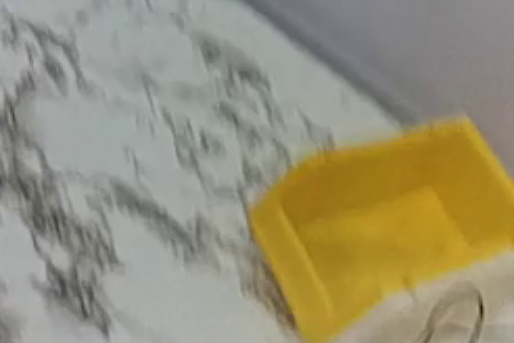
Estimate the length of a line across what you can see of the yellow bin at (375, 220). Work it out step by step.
Physical span ≈ 18.7 cm
Opposite edges: (274, 273), (496, 161)
Span in the image = sqrt((496 - 274)^2 + (273 - 161)^2) = 249 px
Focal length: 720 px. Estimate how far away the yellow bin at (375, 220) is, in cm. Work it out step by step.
Depth = focal length * physical span / span in the image = 720 * 18.7 / 249 = 54.1 cm
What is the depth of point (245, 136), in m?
0.62
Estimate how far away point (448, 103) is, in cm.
64.2
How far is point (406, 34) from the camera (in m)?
0.65
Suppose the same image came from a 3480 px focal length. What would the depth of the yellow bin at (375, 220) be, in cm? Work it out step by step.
Depth = focal length * physical span / span in the image = 3480 * 18.7 / 249 = 261.3 cm
